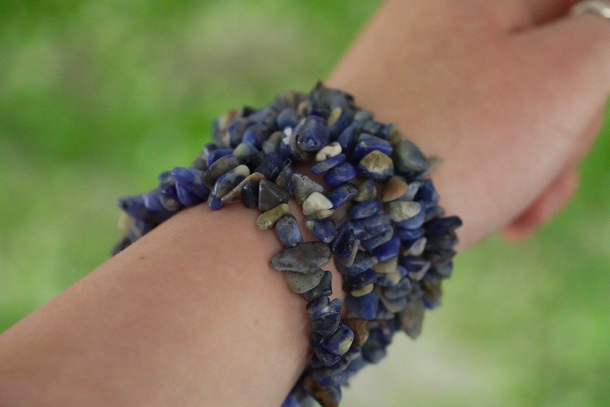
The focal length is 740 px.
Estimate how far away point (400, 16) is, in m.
0.235
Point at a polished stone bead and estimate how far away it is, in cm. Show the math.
Location: (302, 257)
Edges: (269, 264), (330, 252)
Span in pixels = sqrt((330 - 269)**2 + (264 - 252)**2) = 62 px
True span ~ 1.4 cm
Distance from the camera = focal length * true span / span in pixels = 740 * 1.4 / 62 = 16.7 cm
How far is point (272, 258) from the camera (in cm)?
16.8
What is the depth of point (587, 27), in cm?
22.1
